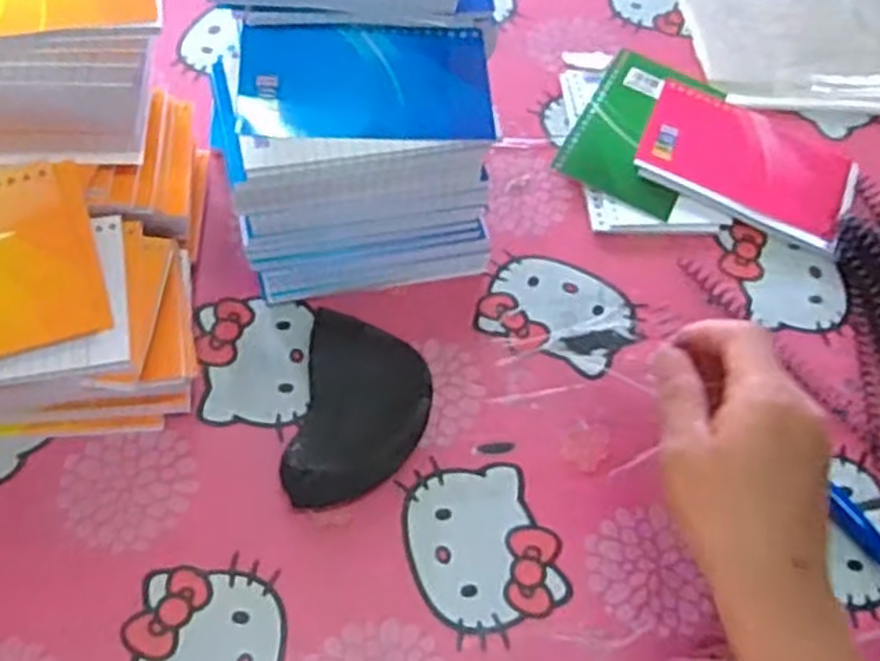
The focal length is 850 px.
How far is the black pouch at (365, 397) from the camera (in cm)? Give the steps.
Edges: (358, 318), (313, 511)
Actual size ≈ 10.4 cm
Apparent size = sqrt((358 - 313)^2 + (511 - 318)^2) = 198 px
Distance = focal length * actual size / apparent size = 850 * 10.4 / 198 = 44.6 cm
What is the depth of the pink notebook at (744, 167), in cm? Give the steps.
Edges: (645, 124), (848, 210)
Actual size ≈ 14.3 cm
Apparent size = sqrt((848 - 645)^2 + (210 - 124)^2) = 220 px
Distance = focal length * actual size / apparent size = 850 * 14.3 / 220 = 55.2 cm
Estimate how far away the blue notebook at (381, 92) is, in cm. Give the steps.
Edges: (236, 83), (490, 88)
Actual size ≈ 13.3 cm
Apparent size = sqrt((490 - 236)^2 + (88 - 83)^2) = 254 px
Distance = focal length * actual size / apparent size = 850 * 13.3 / 254 = 44.5 cm
